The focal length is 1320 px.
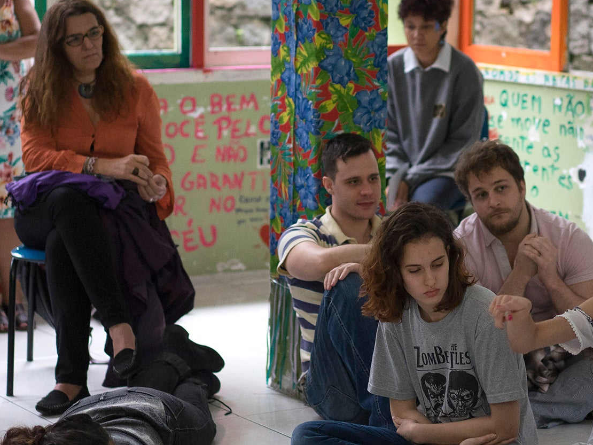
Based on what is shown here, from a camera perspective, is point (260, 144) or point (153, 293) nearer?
point (153, 293)

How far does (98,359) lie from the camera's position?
15.4ft

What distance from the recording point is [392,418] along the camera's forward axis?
10.9 feet

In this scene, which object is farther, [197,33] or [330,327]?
[197,33]

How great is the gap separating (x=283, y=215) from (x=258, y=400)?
60 cm

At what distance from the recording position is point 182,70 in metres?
5.87

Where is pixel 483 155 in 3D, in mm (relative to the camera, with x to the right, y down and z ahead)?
(538, -192, 3784)

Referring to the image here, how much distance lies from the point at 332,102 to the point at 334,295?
73 centimetres

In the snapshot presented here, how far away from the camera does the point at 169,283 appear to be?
429cm

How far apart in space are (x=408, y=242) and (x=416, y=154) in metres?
2.23

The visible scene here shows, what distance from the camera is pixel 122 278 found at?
4175mm

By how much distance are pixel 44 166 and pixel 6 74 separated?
109 centimetres

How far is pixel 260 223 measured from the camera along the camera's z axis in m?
6.12

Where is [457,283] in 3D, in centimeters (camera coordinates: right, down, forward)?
(39, 15, 316)

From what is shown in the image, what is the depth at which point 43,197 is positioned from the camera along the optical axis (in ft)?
13.7

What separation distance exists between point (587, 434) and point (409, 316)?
3.15 ft

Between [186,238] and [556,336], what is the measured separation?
3.08 meters

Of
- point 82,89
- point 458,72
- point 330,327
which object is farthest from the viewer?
point 458,72

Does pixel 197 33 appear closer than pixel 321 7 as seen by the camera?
No

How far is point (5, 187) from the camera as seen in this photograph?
4772 mm

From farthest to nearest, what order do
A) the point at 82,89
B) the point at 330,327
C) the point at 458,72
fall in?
the point at 458,72, the point at 82,89, the point at 330,327

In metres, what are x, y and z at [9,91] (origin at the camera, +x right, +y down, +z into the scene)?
(-1.13, -0.52, 5.23)

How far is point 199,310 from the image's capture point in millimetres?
5453
